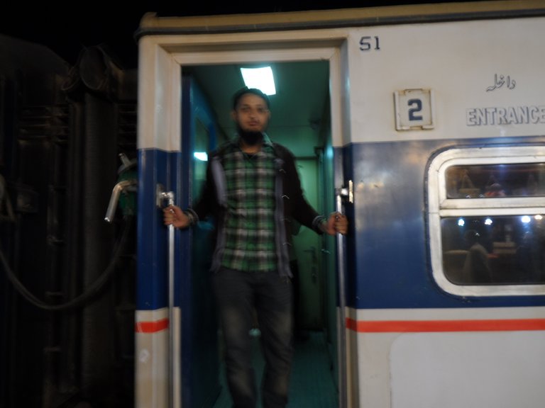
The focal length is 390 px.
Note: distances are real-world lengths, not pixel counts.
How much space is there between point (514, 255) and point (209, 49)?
2008mm

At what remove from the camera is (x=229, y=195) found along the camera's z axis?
2.28 m

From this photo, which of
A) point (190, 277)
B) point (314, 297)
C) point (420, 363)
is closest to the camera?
point (420, 363)

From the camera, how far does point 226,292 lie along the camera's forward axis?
2176mm

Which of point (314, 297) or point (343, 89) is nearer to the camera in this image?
point (343, 89)

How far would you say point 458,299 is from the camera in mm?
1989

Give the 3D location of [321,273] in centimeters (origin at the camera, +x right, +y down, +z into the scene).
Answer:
(61, 87, 489)

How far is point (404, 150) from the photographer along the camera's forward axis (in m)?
2.06

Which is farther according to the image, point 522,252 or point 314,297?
point 314,297

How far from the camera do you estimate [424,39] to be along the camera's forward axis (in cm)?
211

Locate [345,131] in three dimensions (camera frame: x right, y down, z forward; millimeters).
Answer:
(403, -400, 2164)

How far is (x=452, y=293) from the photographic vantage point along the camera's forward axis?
1.99 metres

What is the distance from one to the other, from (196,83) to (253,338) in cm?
299

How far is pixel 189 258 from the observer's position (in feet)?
7.78

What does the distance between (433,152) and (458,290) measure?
2.35ft

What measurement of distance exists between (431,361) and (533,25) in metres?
1.84

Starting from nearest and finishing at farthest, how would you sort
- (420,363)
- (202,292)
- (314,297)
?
(420,363), (202,292), (314,297)

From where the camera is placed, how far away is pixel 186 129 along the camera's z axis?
2.49 meters

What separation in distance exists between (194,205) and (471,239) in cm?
154

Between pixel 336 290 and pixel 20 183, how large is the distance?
2.41 m

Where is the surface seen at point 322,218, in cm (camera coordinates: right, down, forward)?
(29, 8, 227)

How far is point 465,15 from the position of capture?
6.88 ft

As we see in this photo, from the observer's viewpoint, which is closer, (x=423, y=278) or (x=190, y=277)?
(x=423, y=278)
